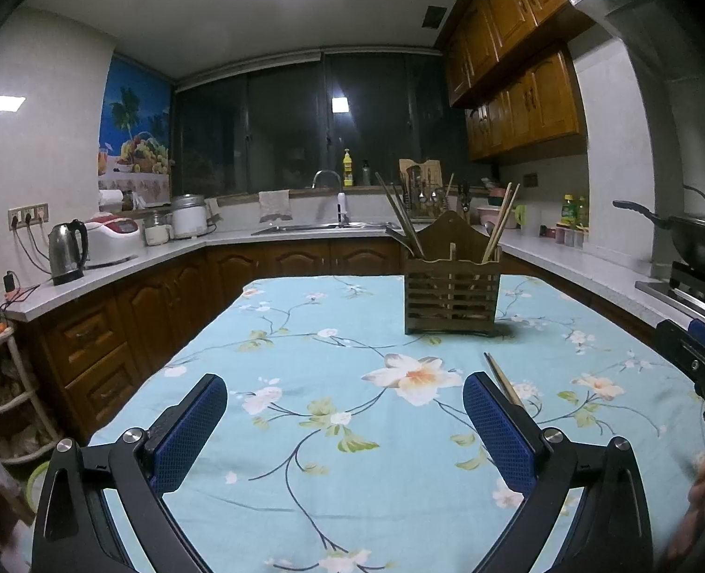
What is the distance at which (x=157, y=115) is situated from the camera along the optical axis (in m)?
1.62

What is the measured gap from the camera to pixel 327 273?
1.48m

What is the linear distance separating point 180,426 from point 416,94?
2389mm

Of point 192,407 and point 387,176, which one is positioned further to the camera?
point 387,176

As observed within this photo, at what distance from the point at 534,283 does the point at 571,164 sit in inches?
39.61

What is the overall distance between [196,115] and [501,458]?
2733mm

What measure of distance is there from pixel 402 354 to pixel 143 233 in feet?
6.12

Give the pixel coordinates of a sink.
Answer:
(319, 227)

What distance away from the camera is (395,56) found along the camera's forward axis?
5.685ft

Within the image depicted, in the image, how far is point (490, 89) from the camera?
1.27 meters

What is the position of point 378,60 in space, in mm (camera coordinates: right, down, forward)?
(225, -1779, 1755)

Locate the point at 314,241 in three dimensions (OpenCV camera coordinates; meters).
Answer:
(-0.189, -0.225, 1.438)

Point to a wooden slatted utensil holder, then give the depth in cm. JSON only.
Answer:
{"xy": [451, 296], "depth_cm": 40.5}

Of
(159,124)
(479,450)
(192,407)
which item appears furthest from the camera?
(159,124)

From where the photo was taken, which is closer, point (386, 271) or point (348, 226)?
point (386, 271)

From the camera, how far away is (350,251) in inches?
56.95

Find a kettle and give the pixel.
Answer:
(67, 252)

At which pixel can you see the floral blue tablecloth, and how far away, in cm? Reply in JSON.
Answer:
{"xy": [319, 312], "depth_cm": 52.3}

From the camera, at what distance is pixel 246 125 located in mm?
1929

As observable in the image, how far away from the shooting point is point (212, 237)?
1.66 m

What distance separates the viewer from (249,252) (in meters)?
1.46
